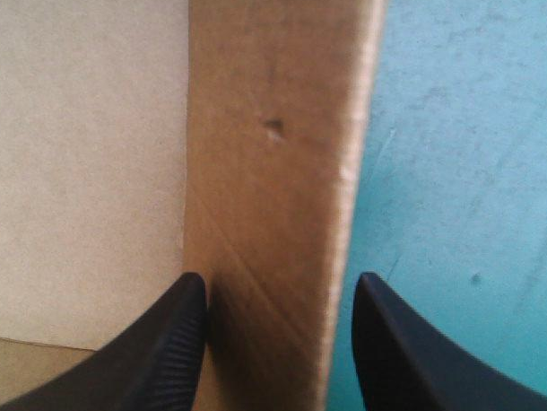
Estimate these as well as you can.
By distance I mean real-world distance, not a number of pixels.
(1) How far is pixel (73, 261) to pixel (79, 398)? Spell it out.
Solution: thirteen centimetres
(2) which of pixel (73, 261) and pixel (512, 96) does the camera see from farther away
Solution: pixel (73, 261)
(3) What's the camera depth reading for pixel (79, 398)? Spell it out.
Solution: seven centimetres
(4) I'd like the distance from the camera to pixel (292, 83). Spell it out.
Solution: nine centimetres
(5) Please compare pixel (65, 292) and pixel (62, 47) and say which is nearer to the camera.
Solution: pixel (62, 47)
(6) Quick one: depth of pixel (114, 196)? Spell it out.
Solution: seventeen centimetres
